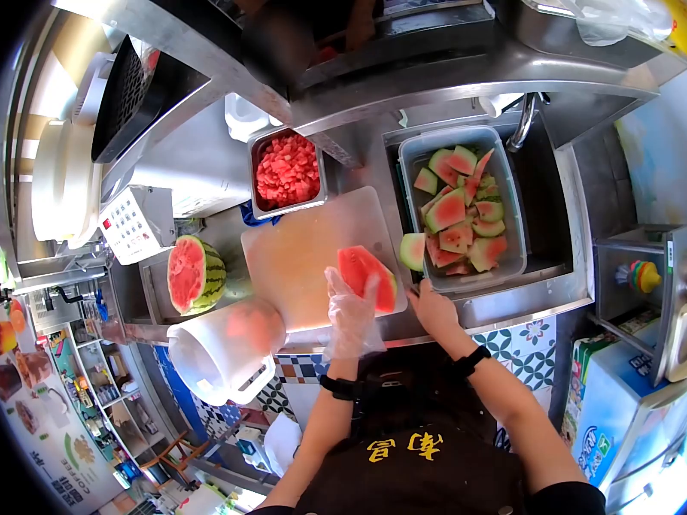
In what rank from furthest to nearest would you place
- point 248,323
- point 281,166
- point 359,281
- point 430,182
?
point 430,182 > point 248,323 > point 359,281 > point 281,166

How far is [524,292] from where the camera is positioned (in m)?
0.484

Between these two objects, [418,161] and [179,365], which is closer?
[179,365]

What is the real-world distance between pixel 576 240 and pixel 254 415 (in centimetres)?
251.5

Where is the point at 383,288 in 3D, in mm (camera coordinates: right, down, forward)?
(77, 60, 501)

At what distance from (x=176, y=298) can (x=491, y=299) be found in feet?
2.657

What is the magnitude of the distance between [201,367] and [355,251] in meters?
0.464

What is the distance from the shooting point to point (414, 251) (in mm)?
546

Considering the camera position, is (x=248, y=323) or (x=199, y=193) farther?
(x=248, y=323)

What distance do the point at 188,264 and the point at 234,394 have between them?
1.120 feet

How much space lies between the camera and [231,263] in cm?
73.4

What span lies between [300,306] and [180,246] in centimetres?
37.3

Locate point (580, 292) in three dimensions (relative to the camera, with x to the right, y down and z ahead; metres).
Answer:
(0.562, 0.092, 0.438)

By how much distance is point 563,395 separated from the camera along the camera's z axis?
1031 millimetres

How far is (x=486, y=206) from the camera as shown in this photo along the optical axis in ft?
1.961

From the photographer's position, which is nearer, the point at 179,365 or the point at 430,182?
the point at 179,365

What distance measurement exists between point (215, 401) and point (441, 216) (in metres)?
0.683

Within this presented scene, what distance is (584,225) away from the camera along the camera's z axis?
42.1 cm

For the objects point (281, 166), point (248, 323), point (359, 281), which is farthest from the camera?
point (248, 323)

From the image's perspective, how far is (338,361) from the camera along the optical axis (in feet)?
1.360

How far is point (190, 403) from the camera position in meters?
2.406

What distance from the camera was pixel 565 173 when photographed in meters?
0.424

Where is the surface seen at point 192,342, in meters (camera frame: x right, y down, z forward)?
(-0.363, 0.202, 0.527)
